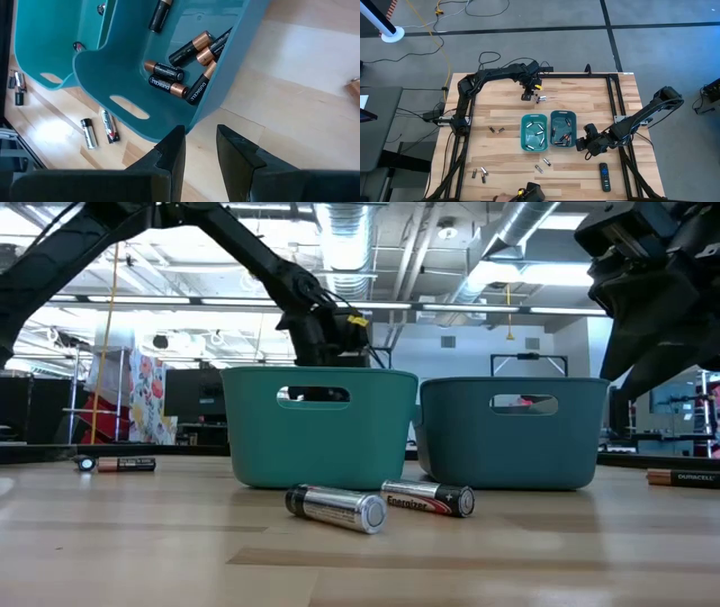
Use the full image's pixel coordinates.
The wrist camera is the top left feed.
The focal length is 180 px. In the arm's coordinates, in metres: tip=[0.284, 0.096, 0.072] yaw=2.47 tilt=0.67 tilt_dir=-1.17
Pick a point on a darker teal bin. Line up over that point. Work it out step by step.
Darker teal bin: pixel (128, 67)
Going straight down, the gripper lands at: (239, 118)
Offset right in the picture ≈ -0.122 m
Offset up in the picture ≈ 0.054 m
Picture right, in the arm's axes = (cos(yaw), sin(yaw)) = (cos(2.47), sin(2.47)) = (-0.783, 0.622)
Picture up, in the arm's axes = (-sin(yaw), cos(yaw)) = (-0.622, -0.783)
Move = offset right × picture right + offset up × picture up = -0.122 × (-0.783, 0.622) + 0.054 × (-0.622, -0.783) = (0.062, -0.118) m
Goal = tip + move = (0.284, 0.096) + (0.062, -0.118) = (0.346, -0.022) m
Length of the move = √(0.062² + (-0.118)²) = 0.133 m
Lined up to begin with (within 0.02 m)? 0.133 ≥ 0.02, so no
